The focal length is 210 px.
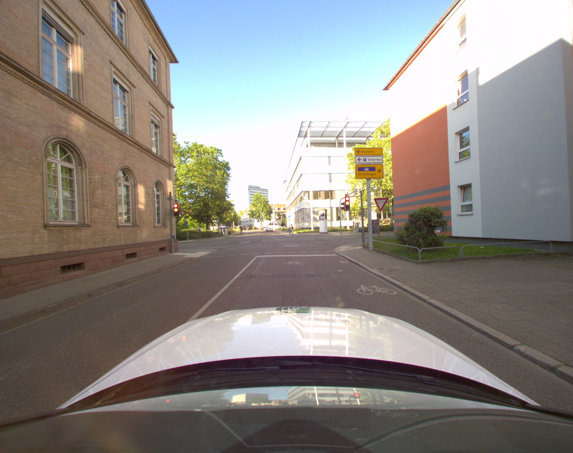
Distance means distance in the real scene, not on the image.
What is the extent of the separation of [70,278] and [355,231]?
3373 cm

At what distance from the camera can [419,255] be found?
7.72m

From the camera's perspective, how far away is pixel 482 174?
393 inches

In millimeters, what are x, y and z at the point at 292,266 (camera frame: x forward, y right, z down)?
(8147, 82, 1559)

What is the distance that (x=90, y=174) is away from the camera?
805 centimetres

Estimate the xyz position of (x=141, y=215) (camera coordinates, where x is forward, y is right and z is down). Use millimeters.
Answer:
(11169, -7766, -488)

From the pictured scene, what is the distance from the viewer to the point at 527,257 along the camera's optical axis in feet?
23.8

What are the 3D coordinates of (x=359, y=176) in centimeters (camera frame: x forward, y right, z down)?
(1112, 359, -249)

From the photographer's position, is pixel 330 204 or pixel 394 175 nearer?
pixel 394 175

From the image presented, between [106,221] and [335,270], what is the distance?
9301 mm

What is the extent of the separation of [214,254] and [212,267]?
5.25 meters

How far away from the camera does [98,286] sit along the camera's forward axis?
6.15 meters

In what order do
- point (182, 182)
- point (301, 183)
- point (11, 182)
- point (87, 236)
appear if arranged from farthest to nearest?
point (301, 183), point (182, 182), point (87, 236), point (11, 182)

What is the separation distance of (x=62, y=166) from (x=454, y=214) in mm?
17146

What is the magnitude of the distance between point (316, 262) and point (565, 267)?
7.13 metres

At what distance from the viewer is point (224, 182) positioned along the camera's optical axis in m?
35.5

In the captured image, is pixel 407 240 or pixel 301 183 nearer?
pixel 407 240

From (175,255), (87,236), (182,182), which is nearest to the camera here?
(87,236)

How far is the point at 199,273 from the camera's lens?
7.90 metres

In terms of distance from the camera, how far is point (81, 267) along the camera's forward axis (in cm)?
752

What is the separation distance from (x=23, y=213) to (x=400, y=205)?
61.7 ft

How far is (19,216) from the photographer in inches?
224

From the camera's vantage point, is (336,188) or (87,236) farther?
(336,188)
